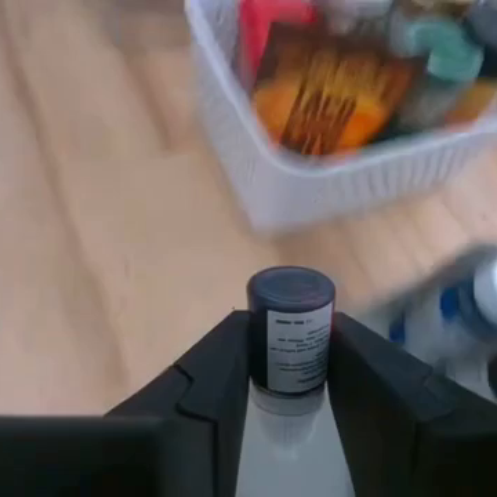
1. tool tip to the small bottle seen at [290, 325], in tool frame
left 0 cm, up 1 cm, back 2 cm
